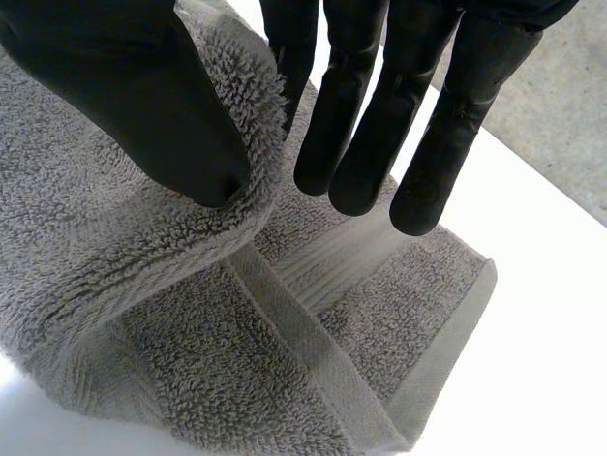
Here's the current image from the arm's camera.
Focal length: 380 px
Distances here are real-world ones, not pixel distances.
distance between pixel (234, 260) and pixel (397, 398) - 4.1 inches
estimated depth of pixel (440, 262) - 10.3 inches
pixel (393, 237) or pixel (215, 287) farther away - pixel (393, 237)
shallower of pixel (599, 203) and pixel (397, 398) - pixel (397, 398)
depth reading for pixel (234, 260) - 7.4 inches
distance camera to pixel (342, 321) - 7.8 inches
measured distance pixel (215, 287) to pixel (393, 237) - 5.2 inches
